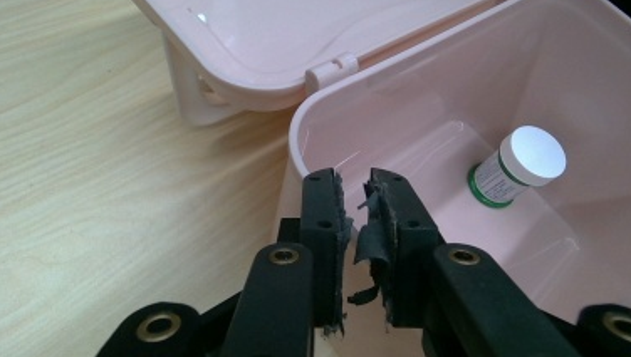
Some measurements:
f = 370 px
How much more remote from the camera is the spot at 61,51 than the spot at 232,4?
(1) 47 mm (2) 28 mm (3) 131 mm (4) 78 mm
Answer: 4
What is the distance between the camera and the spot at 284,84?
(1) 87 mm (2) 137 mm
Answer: 2
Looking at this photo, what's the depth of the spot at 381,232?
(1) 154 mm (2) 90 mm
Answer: 2
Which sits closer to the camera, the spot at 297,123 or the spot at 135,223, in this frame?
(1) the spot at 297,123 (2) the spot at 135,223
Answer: 1
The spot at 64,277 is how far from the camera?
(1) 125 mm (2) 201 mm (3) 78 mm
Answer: 2
